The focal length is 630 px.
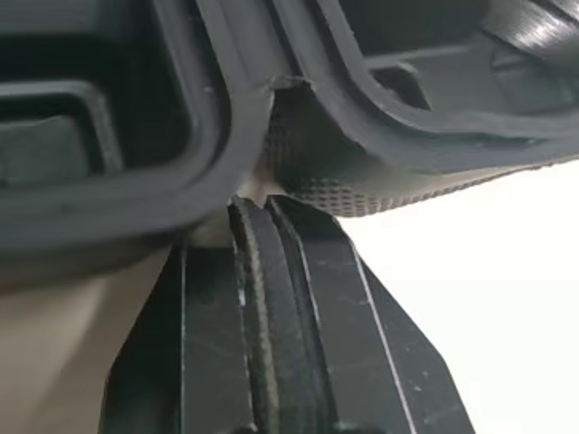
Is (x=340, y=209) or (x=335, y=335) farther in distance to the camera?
(x=340, y=209)

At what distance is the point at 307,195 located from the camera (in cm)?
9.2

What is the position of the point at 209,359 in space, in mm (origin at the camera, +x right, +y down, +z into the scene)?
(-8, 14, 62)

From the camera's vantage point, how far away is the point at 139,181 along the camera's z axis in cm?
6.5

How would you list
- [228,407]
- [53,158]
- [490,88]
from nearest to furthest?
[228,407] < [53,158] < [490,88]

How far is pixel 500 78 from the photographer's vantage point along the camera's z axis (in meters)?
0.11

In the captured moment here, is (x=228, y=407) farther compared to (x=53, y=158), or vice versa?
(x=53, y=158)

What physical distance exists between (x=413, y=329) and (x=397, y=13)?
5.4cm

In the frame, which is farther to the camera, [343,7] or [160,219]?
[343,7]

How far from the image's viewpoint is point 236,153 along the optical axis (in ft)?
0.23

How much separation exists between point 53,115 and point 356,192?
0.04 meters

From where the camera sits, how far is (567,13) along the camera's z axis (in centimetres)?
11.8

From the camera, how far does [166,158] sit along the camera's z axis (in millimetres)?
72

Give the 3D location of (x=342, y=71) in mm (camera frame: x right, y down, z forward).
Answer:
(7, -19, 79)

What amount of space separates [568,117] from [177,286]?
0.06m

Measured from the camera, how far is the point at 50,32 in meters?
0.08

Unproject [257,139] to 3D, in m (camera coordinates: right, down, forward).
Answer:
(-0.004, -0.009, 0.074)

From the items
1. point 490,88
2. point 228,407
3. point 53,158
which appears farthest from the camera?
point 490,88

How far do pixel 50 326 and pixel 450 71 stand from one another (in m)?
0.08

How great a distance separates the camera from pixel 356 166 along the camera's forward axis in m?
0.08

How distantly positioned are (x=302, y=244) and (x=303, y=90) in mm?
19

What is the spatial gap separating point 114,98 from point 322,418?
5.0 cm

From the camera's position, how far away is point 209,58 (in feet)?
0.25
